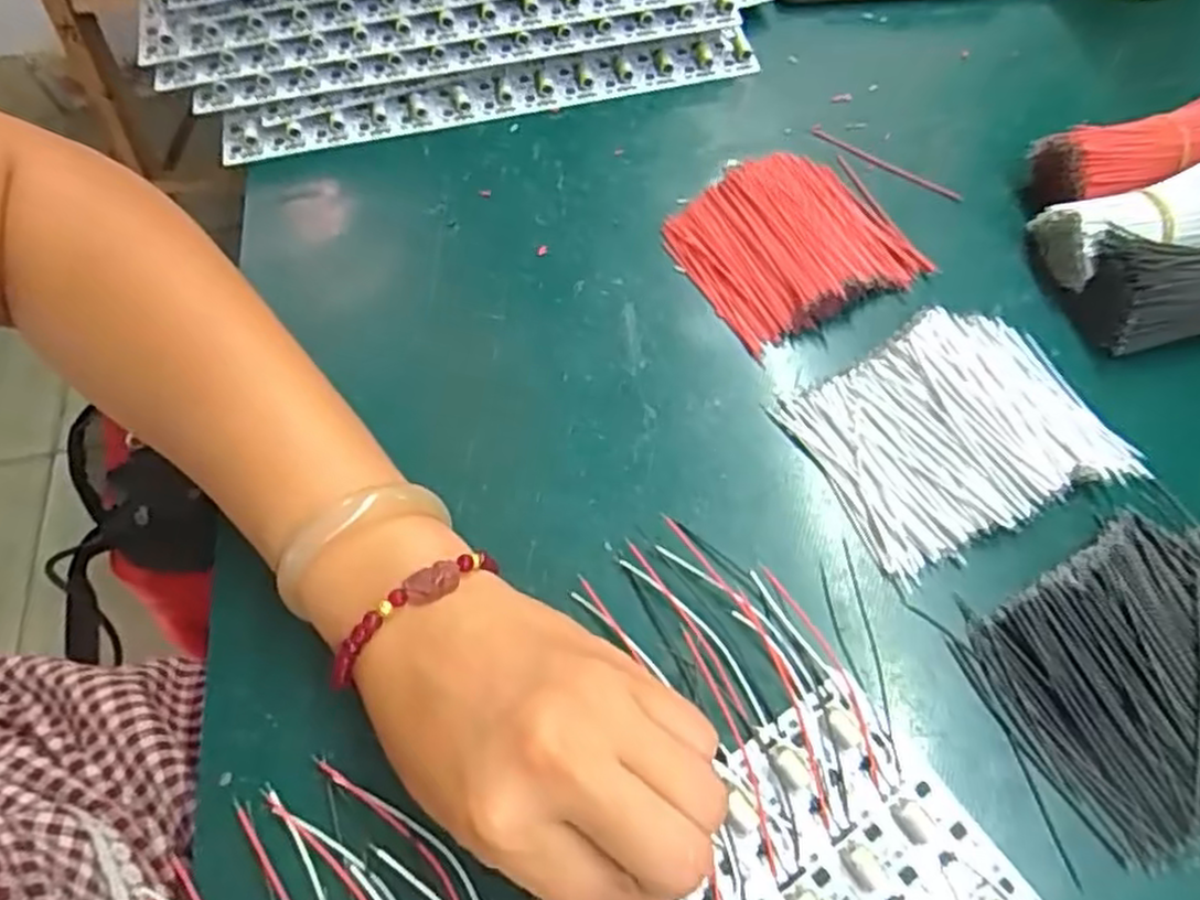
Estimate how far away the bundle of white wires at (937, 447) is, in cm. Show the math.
Opposite edges: (847, 517), (1067, 381)
Real size ≈ 10.3 cm
Apparent size = √((1067 - 847)² + (517 - 381)²) = 259 px
Focal length ≈ 790 px
Distance from the camera = focal length × real size / apparent size = 790 × 10.3 / 259 = 31.4 cm
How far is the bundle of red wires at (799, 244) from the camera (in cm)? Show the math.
Opposite edges: (728, 169), (842, 311)
Real size ≈ 8.4 cm
Apparent size = √((842 - 728)² + (311 - 169)²) = 182 px
Distance from the camera = focal length × real size / apparent size = 790 × 8.4 / 182 = 36.5 cm
